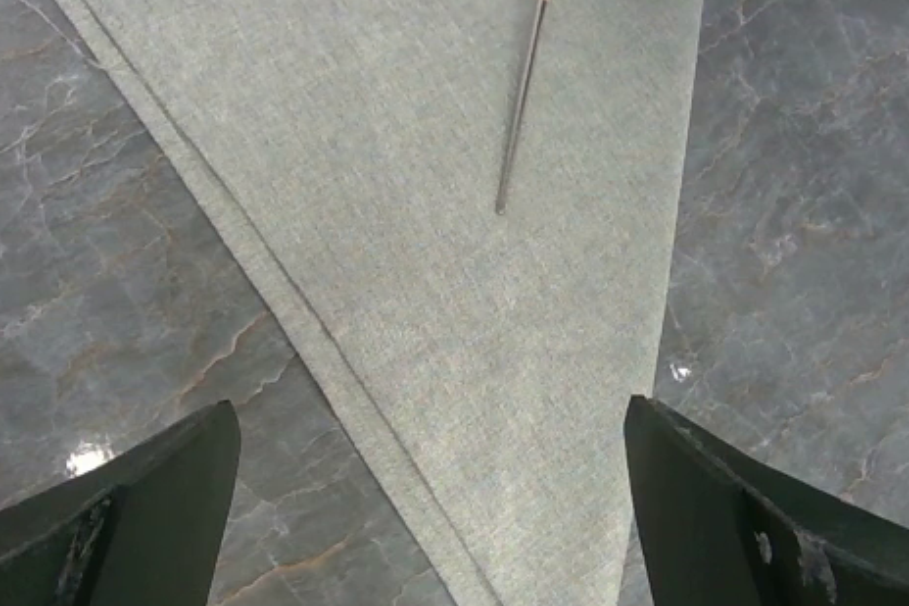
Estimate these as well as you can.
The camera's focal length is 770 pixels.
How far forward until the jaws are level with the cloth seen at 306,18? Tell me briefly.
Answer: Estimated 24.3 centimeters.
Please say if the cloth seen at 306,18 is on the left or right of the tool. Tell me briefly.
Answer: Left, as far as I can tell.
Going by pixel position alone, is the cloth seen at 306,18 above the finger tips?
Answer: Yes.
